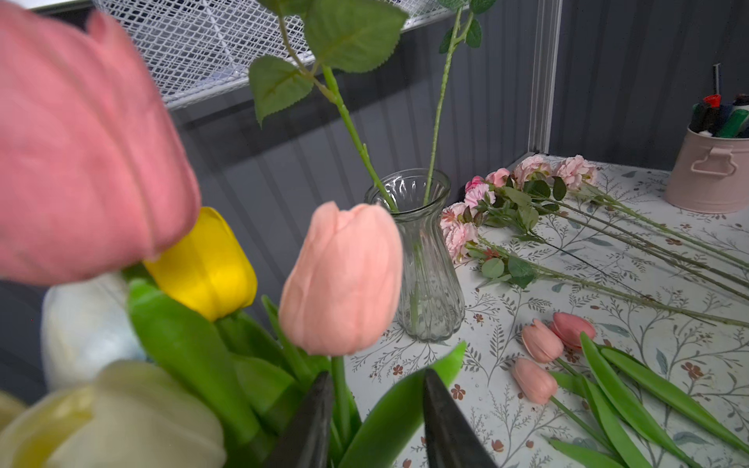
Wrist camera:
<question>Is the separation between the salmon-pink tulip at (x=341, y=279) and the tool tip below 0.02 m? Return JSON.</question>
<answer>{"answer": false}</answer>
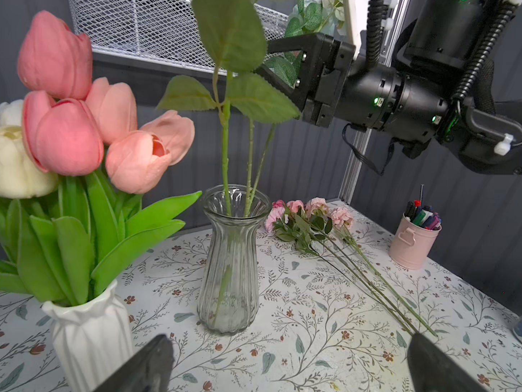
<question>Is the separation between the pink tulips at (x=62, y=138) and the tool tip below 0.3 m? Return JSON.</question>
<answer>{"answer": true}</answer>
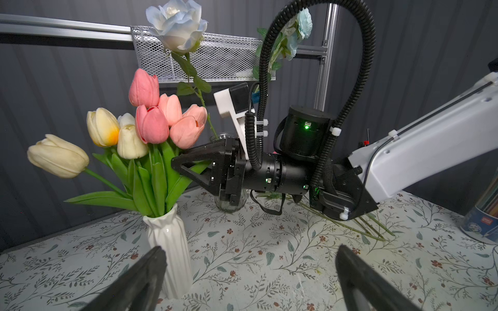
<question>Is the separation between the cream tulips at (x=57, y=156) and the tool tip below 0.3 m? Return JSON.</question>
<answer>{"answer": true}</answer>
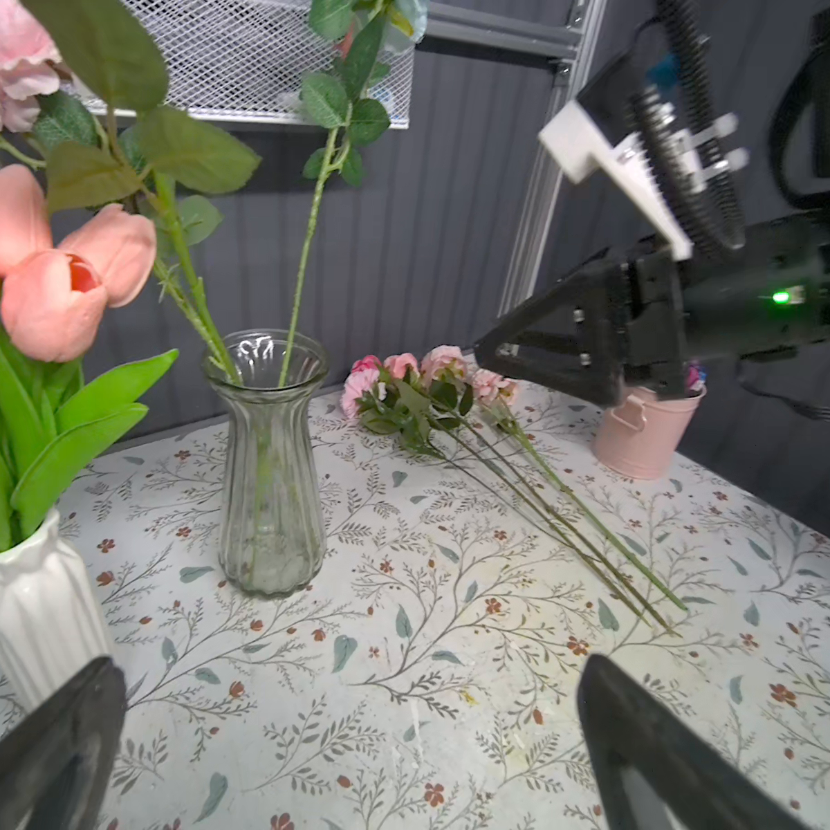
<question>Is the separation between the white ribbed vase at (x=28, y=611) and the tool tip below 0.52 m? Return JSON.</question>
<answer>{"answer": true}</answer>
